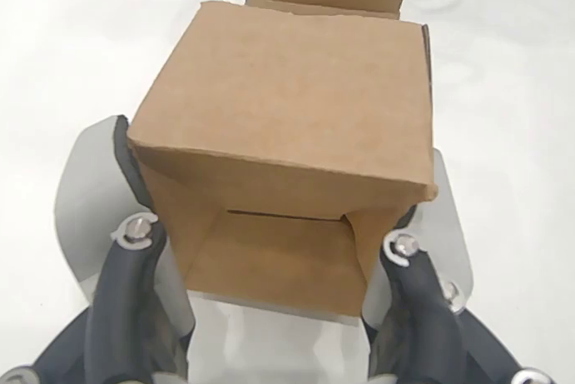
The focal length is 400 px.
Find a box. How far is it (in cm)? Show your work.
Position in the image: (280, 134)
Edge pixels: (133, 118), (431, 152)
Size in pixels = sqrt((431 - 133)^2 + (152 - 118)^2) = 300 px
True size: about 8.1 cm
Depth = focal length * true size / size in pixels = 400 * 8.1 / 300 = 10.8 cm
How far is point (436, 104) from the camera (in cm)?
24.0
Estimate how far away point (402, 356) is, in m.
0.073
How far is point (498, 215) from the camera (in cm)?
19.3
